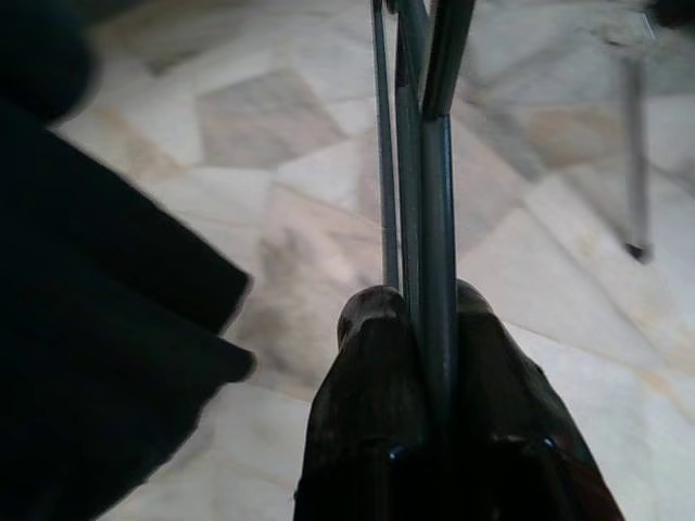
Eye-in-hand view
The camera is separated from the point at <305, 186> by 83.8 centimeters.
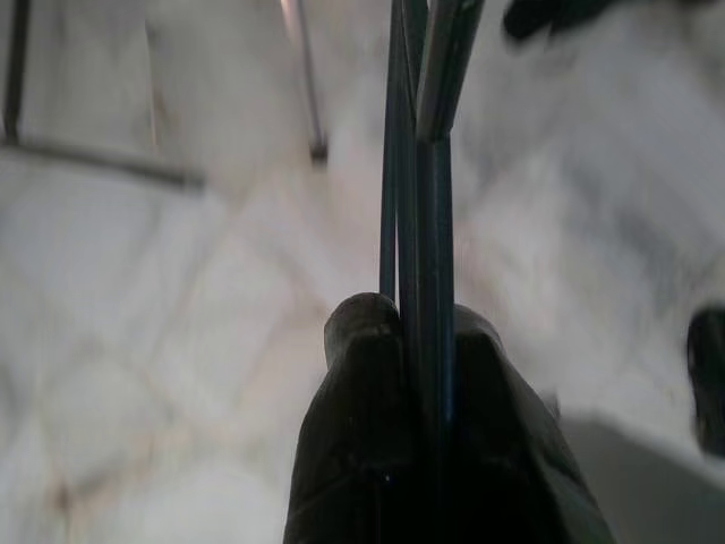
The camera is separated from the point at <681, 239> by 59.7 centimeters.
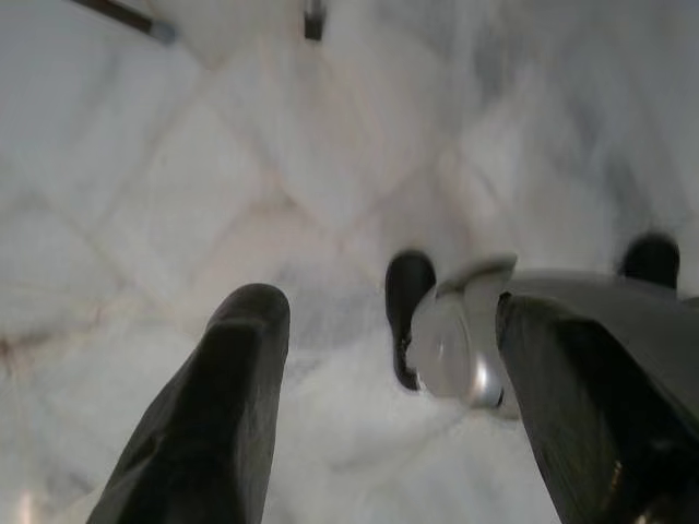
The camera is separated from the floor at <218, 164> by 61.1 centimeters.
